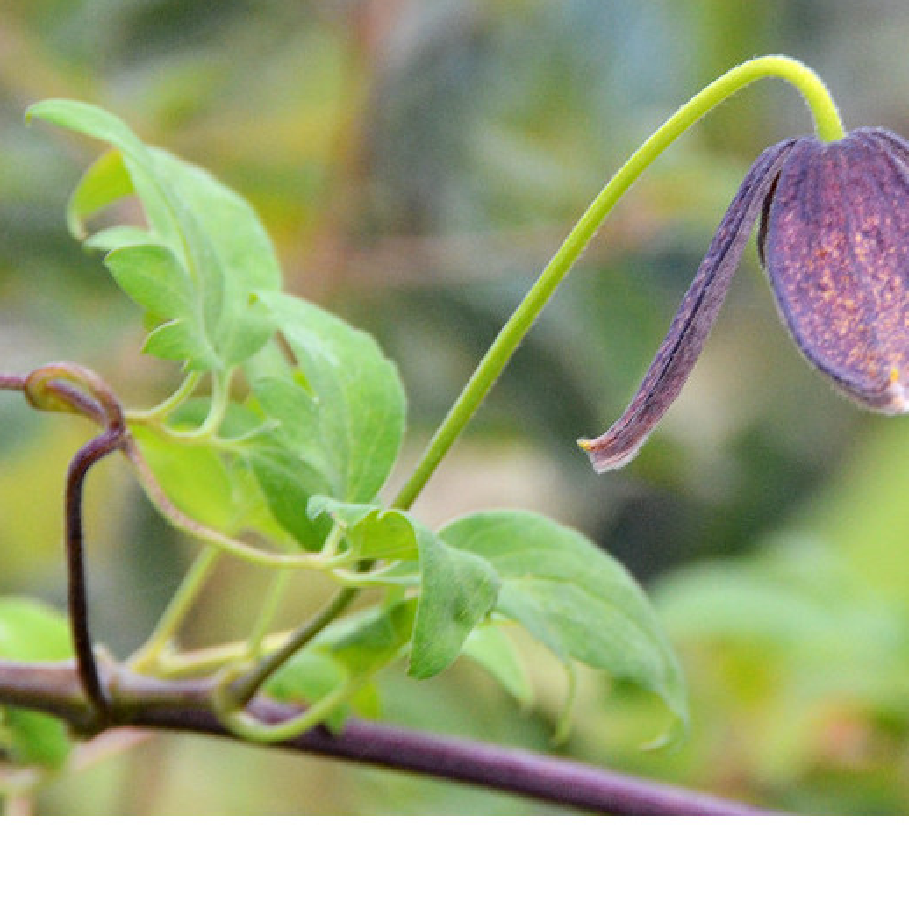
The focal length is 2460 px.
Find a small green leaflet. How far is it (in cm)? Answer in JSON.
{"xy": [174, 244], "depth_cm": 17.2}
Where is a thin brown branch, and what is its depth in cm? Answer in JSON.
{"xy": [202, 718], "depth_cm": 17.7}
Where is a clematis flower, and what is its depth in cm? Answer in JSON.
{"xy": [848, 279], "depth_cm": 16.2}
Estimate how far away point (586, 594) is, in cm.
17.5
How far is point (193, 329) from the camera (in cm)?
16.8
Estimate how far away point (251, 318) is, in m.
0.17
